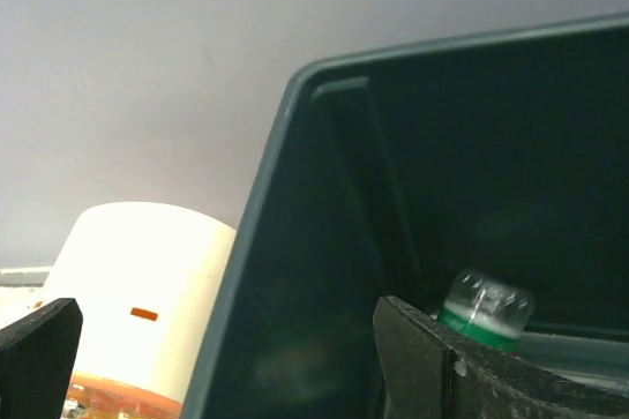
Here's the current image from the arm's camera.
How far is the bin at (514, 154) in front of your fingers, counting only the direction they point?
The bin is 17.9 cm ahead.
how much to nudge the hand left or right for the bin
Roughly 19.0 cm to the right.
